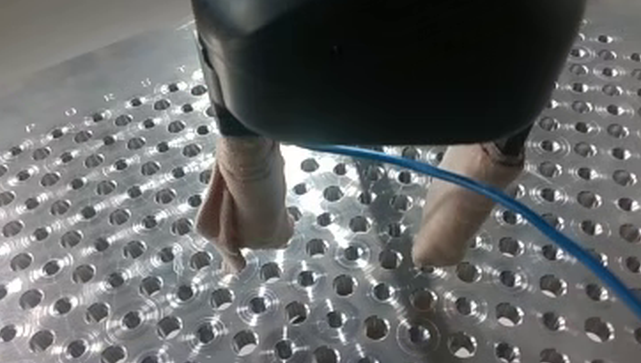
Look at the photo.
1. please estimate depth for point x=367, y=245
20 centimetres
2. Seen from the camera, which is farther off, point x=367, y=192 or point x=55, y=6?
point x=55, y=6
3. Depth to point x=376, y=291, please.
19 centimetres
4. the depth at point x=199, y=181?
24 centimetres
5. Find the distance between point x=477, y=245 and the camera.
20 centimetres
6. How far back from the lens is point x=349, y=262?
20 centimetres
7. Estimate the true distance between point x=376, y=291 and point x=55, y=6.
30 centimetres
